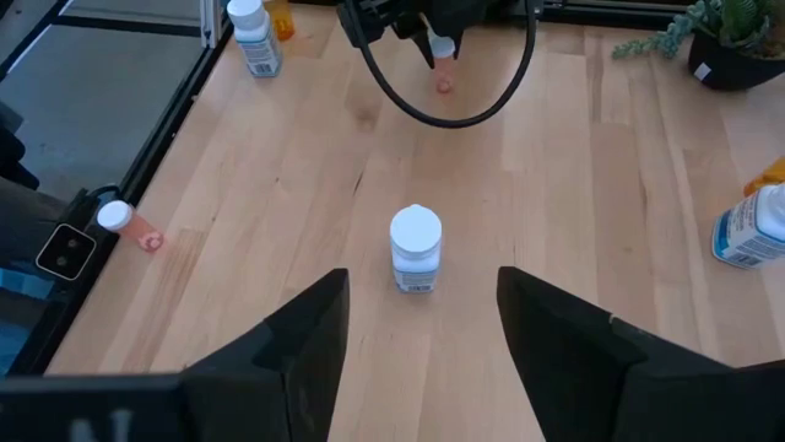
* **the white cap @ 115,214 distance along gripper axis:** 0.232 m.
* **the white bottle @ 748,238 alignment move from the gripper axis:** Right 0.284 m, down 0.074 m.
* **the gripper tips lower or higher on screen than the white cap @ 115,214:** Lower.
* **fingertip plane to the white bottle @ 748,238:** 0.205 m.
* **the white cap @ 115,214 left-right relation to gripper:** Left.
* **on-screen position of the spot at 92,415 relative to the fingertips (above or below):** Below.
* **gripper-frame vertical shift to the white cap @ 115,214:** Down 0.062 m.
